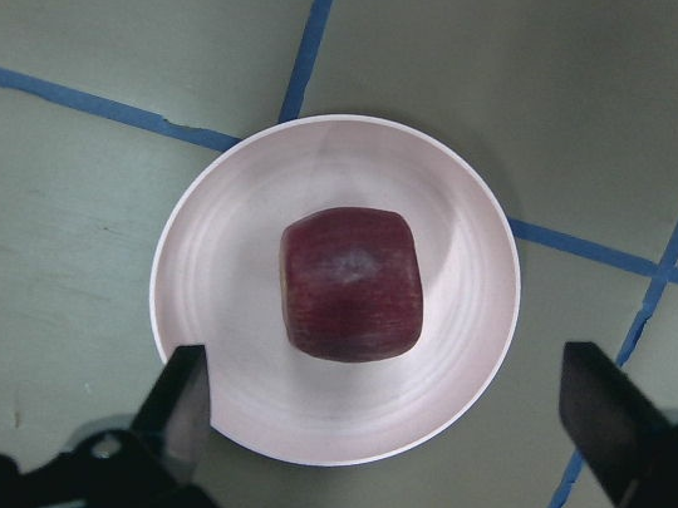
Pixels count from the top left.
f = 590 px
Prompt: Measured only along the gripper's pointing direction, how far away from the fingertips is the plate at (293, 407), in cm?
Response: 16.5 cm

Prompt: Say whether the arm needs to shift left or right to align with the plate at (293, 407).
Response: left

